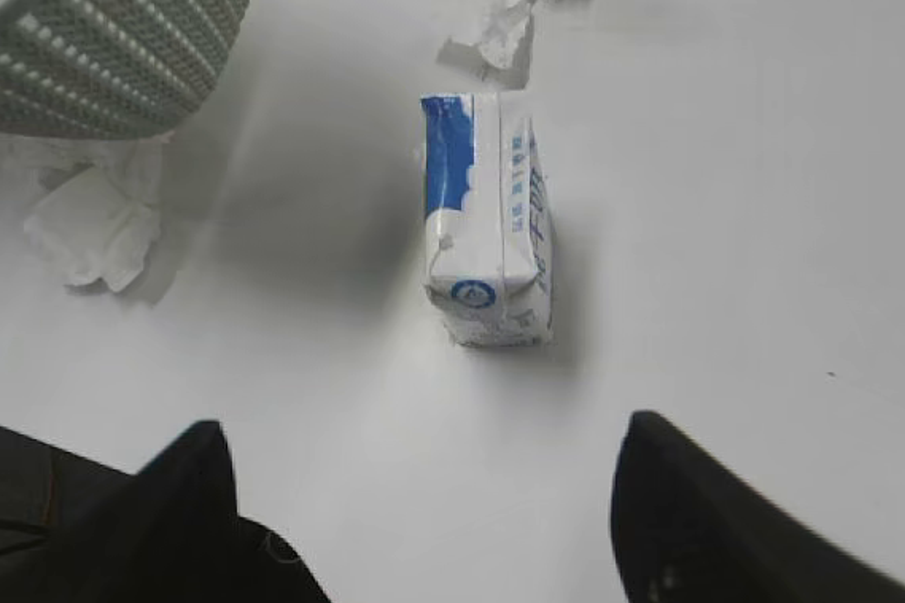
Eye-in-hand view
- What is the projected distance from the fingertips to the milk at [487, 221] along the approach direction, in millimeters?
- Depth-wise, along the approach, the milk at [487, 221] lies in front of the fingers by 116 millimeters.
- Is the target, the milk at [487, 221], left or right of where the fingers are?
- In the photo, the milk at [487, 221] is found to the right of the gripper.
